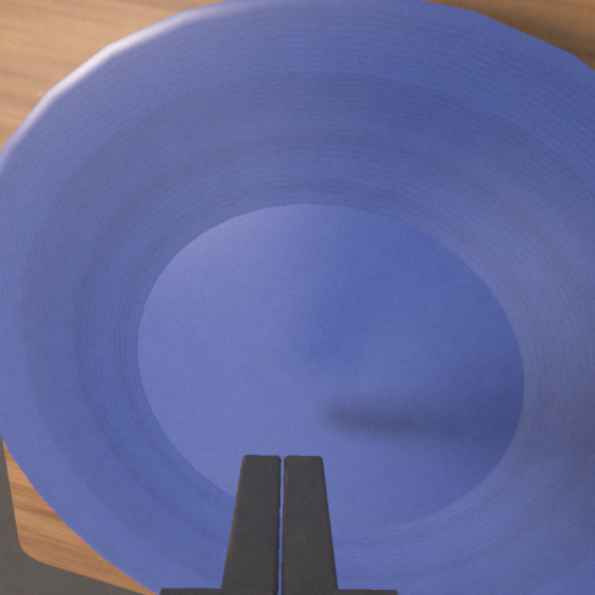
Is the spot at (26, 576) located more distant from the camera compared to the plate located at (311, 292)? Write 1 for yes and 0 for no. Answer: 1
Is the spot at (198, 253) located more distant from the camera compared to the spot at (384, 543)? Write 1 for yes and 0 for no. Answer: 0
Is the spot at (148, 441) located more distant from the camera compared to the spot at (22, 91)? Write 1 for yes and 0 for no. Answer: 1
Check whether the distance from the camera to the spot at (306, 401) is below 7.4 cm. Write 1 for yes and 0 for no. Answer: 0
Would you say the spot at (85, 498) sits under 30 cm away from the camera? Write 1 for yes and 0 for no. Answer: 1
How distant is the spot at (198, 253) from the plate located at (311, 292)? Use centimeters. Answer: 3.7 cm
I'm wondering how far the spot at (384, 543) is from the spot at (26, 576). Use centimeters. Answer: 20.8 cm
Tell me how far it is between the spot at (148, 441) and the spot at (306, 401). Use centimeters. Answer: 6.8 cm
